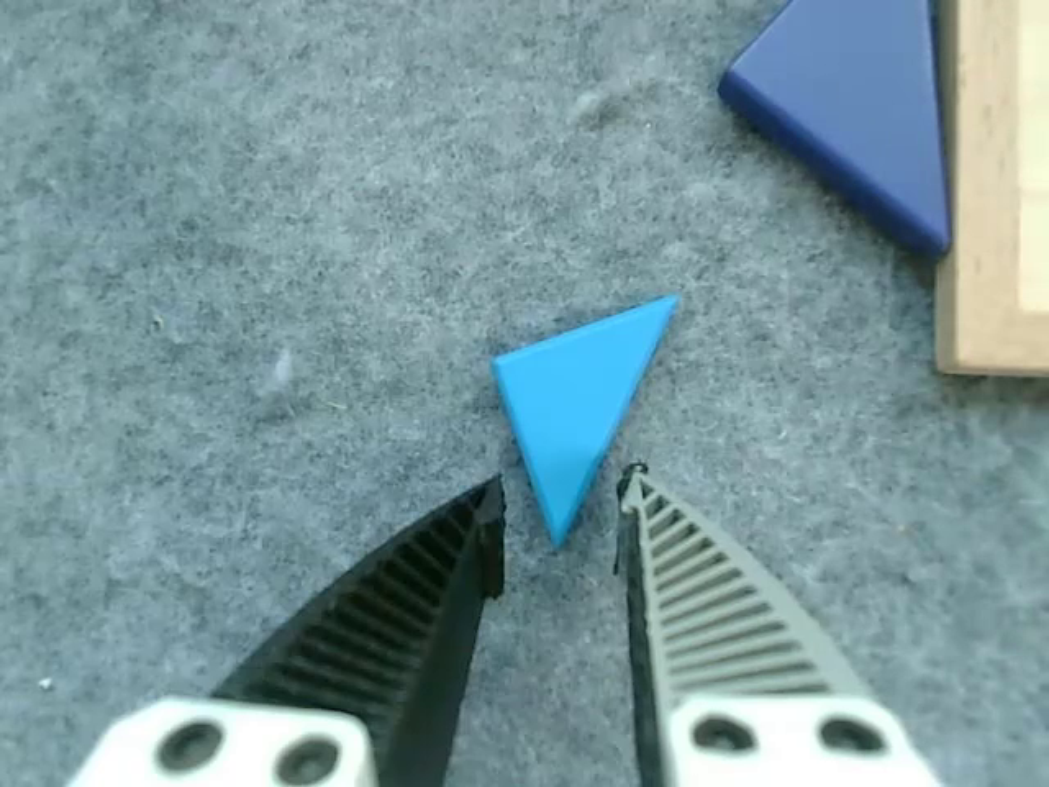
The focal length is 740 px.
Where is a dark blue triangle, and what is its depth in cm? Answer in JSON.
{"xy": [861, 97], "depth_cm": 12.4}
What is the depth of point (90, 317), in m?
0.151
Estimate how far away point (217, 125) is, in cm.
15.0
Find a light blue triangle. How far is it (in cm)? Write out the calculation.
Pixel: (577, 400)
Endpoints: (493, 362), (619, 422)
Size in the image = √((619 - 493)² + (422 - 362)²) = 140 px
Actual size ≈ 2.4 cm
Distance from the camera = focal length × actual size / size in the image = 740 × 2.4 / 140 = 12.7 cm
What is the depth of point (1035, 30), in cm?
12.2
